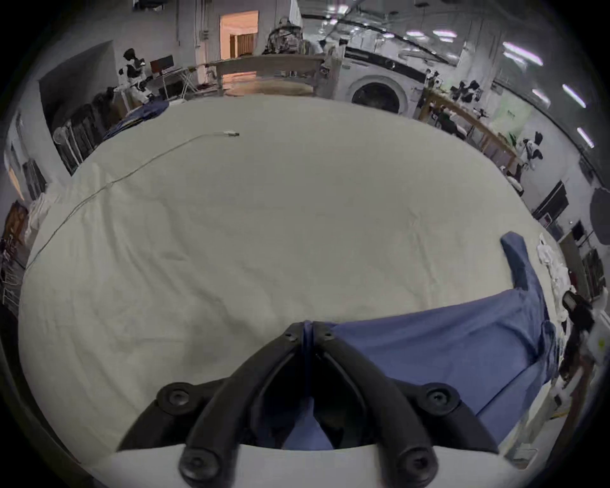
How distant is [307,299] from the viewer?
160mm

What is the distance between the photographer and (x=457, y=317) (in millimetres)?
147

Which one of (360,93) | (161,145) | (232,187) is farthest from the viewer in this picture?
(360,93)

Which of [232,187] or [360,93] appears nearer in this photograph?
[232,187]

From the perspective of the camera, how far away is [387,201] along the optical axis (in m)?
0.241

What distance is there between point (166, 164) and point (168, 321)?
0.269 m

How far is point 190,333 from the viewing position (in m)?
0.127

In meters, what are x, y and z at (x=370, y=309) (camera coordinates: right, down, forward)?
(0.063, 0.063, 0.161)

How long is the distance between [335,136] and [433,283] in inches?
12.99

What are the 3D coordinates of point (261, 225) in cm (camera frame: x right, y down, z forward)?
(-4.8, -2.1, 19.4)

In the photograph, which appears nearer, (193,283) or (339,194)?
(193,283)

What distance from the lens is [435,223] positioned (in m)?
0.235

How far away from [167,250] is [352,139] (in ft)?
1.256

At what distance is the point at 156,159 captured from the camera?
0.801 ft

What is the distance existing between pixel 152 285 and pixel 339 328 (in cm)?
19.1

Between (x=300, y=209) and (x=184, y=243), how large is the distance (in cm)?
14.0

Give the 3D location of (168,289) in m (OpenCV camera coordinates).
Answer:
(-0.136, 0.045, 0.143)

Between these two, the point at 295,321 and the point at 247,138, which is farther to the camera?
the point at 247,138

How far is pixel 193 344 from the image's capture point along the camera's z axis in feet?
0.405

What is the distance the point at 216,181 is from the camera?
22.4 cm

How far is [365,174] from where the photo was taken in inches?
10.58

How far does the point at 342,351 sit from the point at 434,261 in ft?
0.639

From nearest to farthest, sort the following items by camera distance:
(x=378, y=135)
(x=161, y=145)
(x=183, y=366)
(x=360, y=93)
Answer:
(x=183, y=366), (x=161, y=145), (x=378, y=135), (x=360, y=93)
